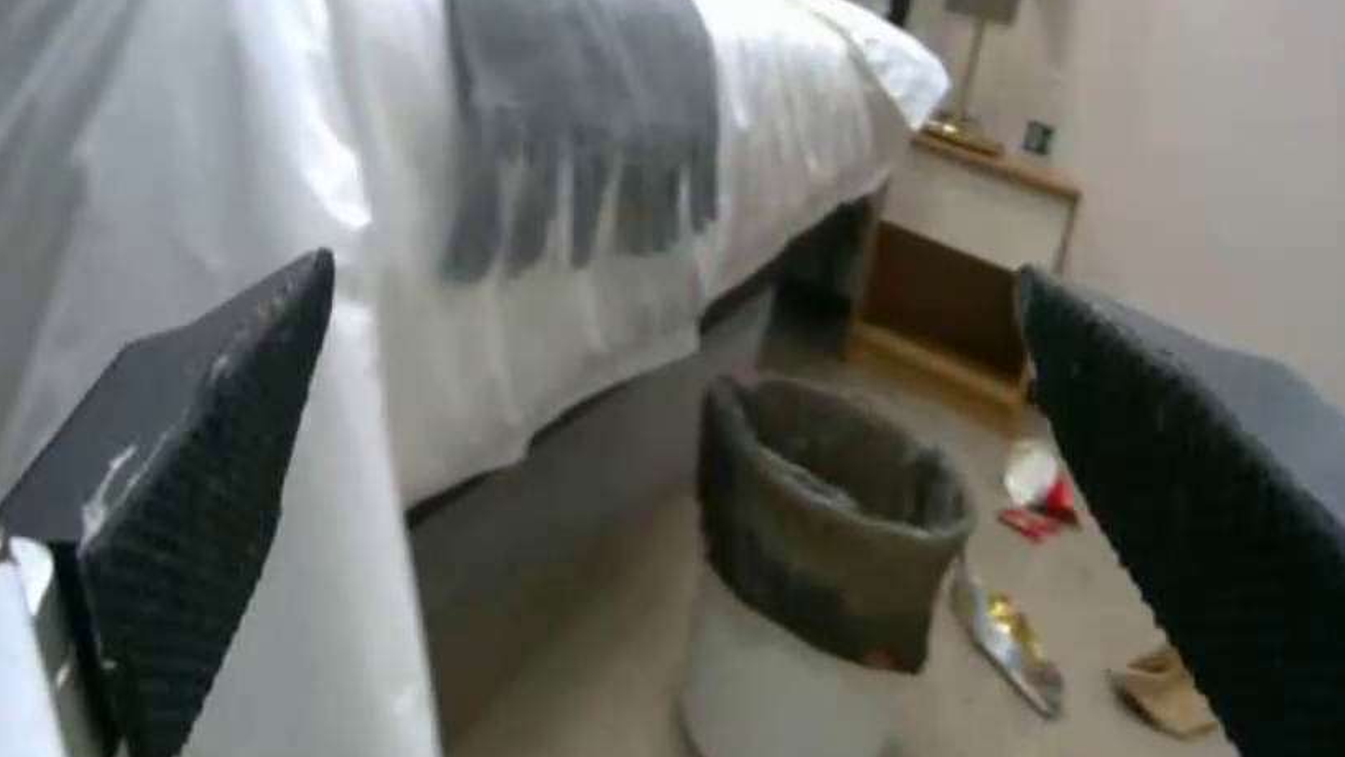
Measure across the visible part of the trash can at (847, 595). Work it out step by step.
True size ≈ 20.2 cm
Opposite edges: (701, 585), (934, 601)
Size in the image = √((934 − 701)² + (601 − 585)²) = 234 px
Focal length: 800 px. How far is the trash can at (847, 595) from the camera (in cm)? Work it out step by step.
Depth = focal length × true size / size in the image = 800 × 20.2 / 234 = 69.1 cm
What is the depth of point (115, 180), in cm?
38.4
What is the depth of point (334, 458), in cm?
36.6
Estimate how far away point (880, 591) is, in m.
0.66
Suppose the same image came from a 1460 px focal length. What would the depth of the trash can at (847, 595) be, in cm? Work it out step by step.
Depth = focal length × true size / size in the image = 1460 × 20.2 / 234 = 126.0 cm
